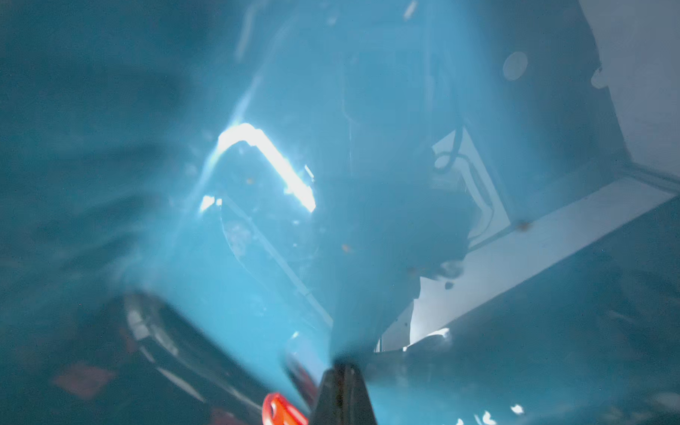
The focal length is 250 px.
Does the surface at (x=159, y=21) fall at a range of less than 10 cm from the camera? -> Yep.
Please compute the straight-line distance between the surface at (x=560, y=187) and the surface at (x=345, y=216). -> 4.9 cm.
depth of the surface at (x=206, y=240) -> 7.0 cm.
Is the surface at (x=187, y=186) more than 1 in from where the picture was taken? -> Yep.
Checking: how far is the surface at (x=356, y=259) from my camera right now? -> 7.0 cm.
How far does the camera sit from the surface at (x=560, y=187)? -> 5.6 cm.
